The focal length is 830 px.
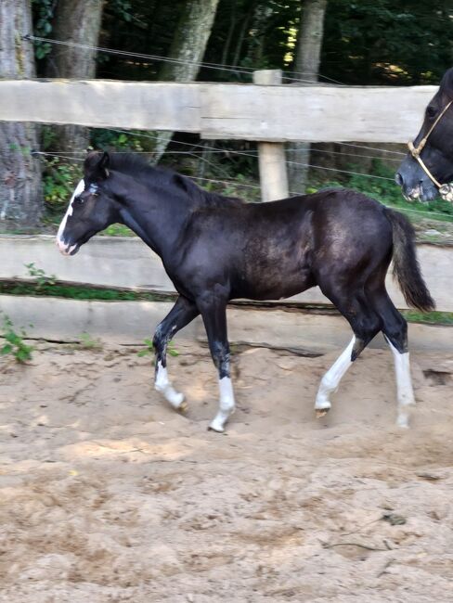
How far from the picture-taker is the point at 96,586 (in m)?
3.47

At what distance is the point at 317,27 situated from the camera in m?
9.07

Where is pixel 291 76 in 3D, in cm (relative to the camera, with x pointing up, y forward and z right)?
(277, 1016, 79)

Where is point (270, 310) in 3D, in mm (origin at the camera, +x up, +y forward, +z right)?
(-67, 6234, 333)

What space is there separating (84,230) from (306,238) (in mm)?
1504

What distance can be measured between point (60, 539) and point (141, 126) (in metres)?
3.17

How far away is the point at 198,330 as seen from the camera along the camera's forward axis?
635 centimetres

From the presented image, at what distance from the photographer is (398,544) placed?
3811 mm

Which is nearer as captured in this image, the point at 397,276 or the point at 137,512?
the point at 137,512

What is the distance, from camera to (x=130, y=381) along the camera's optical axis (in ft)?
20.0

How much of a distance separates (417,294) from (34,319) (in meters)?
3.00

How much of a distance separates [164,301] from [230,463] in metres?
2.12

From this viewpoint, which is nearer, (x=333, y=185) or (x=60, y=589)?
(x=60, y=589)

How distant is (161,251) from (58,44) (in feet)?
11.4

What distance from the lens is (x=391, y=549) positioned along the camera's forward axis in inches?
148

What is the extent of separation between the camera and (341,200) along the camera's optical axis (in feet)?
17.6

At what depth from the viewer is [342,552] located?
3.76 meters

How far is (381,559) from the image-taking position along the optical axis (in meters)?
3.61

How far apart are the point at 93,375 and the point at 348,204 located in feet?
7.54

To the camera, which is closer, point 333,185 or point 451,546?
point 451,546

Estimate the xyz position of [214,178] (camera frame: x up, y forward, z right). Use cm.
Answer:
(133, 895, -13)

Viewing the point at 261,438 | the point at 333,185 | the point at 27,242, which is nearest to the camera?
the point at 261,438

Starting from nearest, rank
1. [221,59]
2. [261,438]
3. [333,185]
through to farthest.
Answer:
[261,438] → [333,185] → [221,59]
